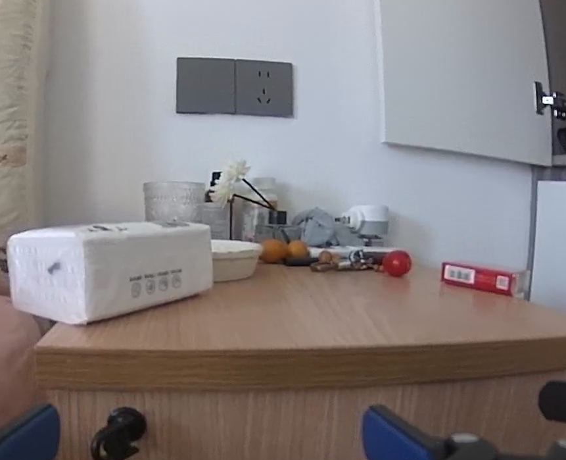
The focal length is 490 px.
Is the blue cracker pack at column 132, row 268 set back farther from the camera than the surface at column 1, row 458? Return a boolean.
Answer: no blue cracker pack in this image
Hey, which is nearer the camera, the surface at column 152, row 150 or the surface at column 531, row 402?
Answer: surface at column 531, row 402
Locate the red ball with one point.
Answer: column 398, row 263
How far from the surface at column 68, row 355 is the wooden nightstand at column 286, row 319, in centimetres? Round it. Digits only.
Answer: 14
